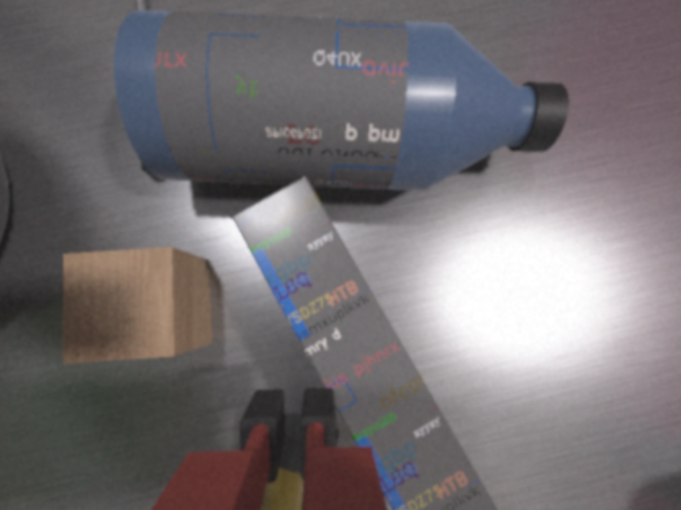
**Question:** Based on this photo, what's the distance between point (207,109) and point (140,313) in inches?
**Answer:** About 3.3 inches.

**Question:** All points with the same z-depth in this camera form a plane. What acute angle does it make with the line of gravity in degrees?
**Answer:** About 82 degrees.

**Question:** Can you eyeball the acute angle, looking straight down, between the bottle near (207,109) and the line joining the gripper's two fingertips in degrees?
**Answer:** About 3 degrees.

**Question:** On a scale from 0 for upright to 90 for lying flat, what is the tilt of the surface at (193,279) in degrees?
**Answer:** About 0 degrees.

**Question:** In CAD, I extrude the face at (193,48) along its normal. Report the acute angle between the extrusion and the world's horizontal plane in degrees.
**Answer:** About 87 degrees.

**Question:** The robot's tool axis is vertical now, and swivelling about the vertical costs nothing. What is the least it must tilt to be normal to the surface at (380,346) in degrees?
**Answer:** About 0 degrees.

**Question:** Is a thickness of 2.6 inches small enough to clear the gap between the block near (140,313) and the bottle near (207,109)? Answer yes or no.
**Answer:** No.

